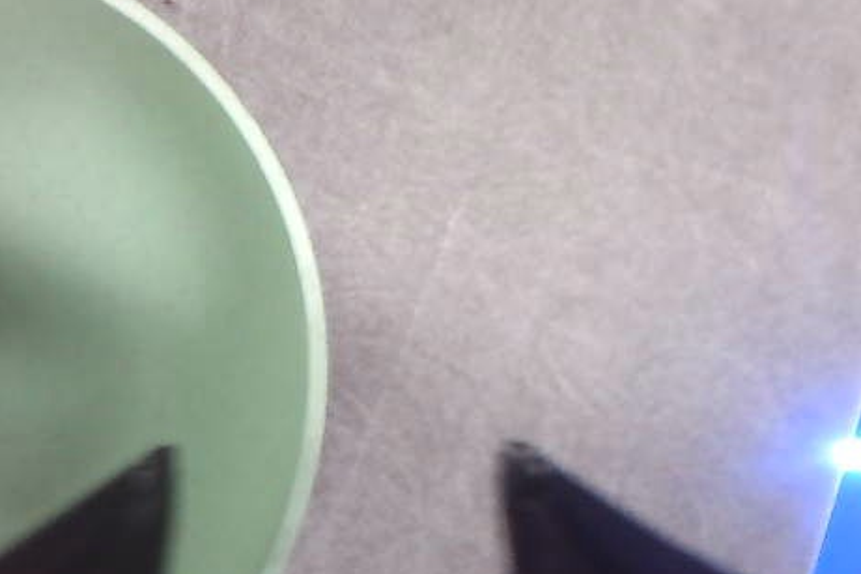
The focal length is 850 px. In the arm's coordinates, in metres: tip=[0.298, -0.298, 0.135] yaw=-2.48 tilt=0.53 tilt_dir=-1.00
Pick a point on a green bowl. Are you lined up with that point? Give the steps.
Green bowl: at (23, 266)
Spot straight below the gripper: (333, 468)
Gap right in the picture ≈ -0.087 m
Gap up in the picture ≈ 0.056 m
Picture right, in the arm's axes = (cos(yaw), sin(yaw)) = (cos(-2.48), sin(-2.48)) = (-0.789, -0.614)
Picture up, in the arm's axes = (-sin(yaw), cos(yaw)) = (0.614, -0.789)
Move = gap right × picture right + gap up × picture up = -0.087 × (-0.789, -0.614) + 0.056 × (0.614, -0.789) = (0.103, 0.009) m
Target = tip + move = (0.298, -0.298) + (0.103, 0.009) = (0.401, -0.289) m
Length of the move = √(0.103² + 0.009²) = 0.103 m
Lined up (within 0.02 m)? 0.103 ≥ 0.02, so no
